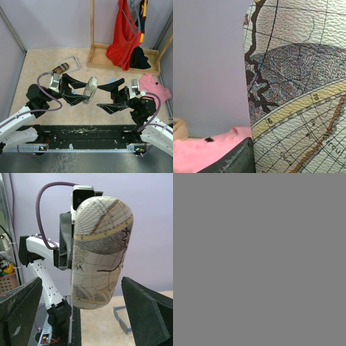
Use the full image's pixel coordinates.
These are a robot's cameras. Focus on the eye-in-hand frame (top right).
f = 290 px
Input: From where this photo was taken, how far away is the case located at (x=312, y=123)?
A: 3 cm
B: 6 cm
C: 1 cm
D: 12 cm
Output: D
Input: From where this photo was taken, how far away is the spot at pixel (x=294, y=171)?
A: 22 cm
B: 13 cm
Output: B
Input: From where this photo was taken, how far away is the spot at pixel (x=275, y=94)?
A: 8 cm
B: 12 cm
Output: B
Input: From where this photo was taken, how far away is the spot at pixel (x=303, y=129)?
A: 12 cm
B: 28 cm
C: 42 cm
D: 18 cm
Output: A
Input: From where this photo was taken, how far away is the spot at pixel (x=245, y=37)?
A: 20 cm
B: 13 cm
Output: B
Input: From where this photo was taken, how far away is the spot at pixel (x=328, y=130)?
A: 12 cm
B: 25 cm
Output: A
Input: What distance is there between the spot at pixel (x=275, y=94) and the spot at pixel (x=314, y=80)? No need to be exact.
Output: 2 cm
